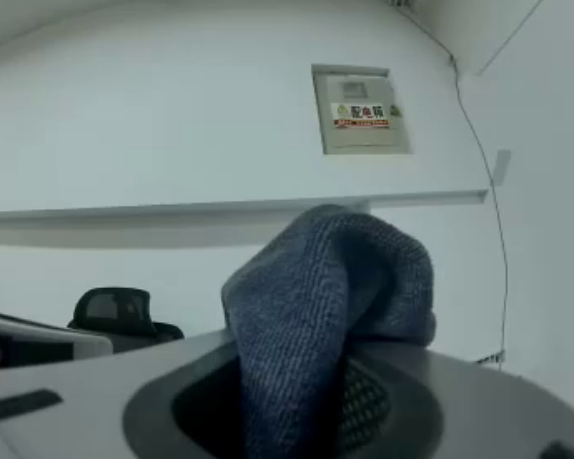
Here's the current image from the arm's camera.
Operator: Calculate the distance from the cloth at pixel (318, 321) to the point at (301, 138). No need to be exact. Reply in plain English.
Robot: 1085 mm
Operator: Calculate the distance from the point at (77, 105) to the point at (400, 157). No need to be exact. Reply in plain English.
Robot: 1727 mm
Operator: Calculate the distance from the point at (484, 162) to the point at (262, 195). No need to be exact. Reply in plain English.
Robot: 1187 mm
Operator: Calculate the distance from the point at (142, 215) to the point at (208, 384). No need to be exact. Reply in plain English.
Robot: 1220 mm
